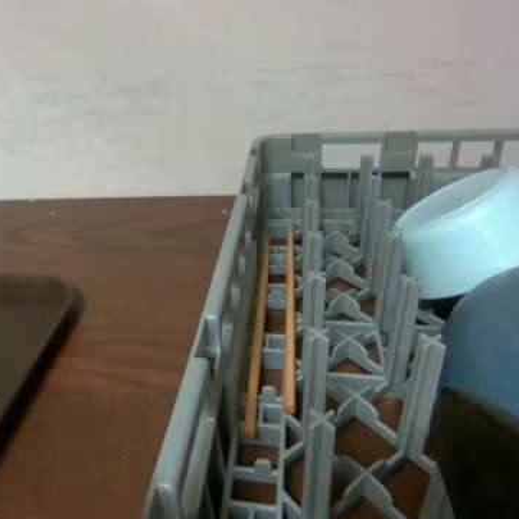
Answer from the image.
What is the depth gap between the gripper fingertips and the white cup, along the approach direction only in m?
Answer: 0.203 m
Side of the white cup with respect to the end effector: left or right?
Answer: right
